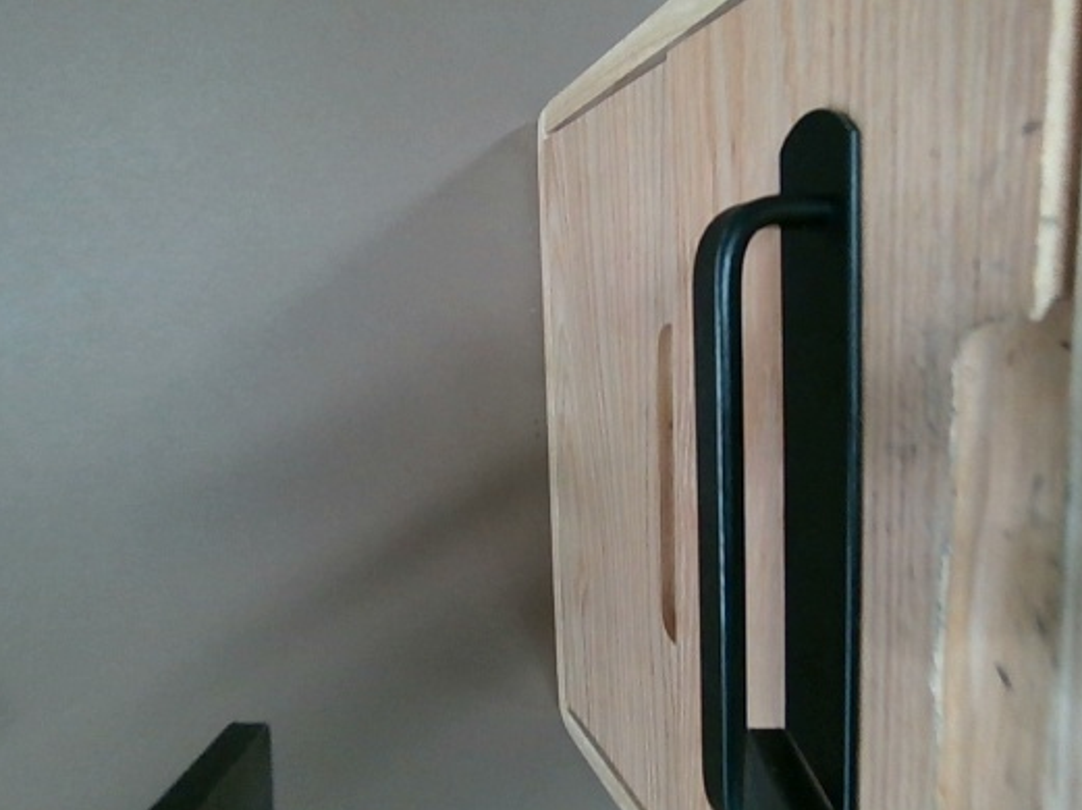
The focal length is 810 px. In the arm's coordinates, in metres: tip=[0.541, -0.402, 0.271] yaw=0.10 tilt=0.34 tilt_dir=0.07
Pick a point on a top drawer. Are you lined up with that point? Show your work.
Top drawer: at (910, 451)
Where the gripper would land: (363, 459)
Gap right in the picture ~ 0.087 m
Gap up in the picture ~ 0.047 m
Picture right, in the arm's axes = (cos(yaw), sin(yaw)) = (cos(0.10), sin(0.10)) = (0.995, 0.100)
Picture up, in the arm's axes = (-sin(yaw), cos(yaw)) = (-0.100, 0.995)
Move = gap right * picture right + gap up * picture up = 0.087 * (0.995, 0.100) + 0.047 * (-0.100, 0.995) = (0.082, 0.055) m
Target = tip + move = (0.541, -0.402) + (0.082, 0.055) = (0.623, -0.347) m
Distance to move = sqrt(0.082**2 + 0.055**2) = 0.099 m
Lined up (within 0.02 m)? 0.099 >= 0.02, so no
